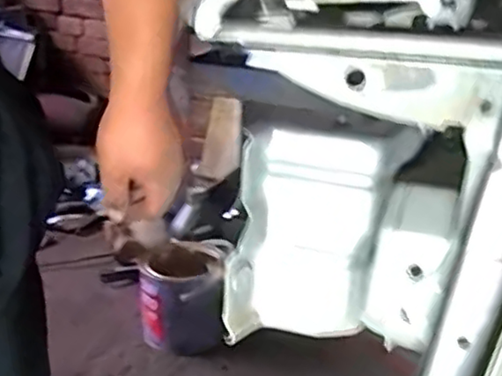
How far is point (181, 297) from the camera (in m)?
1.17
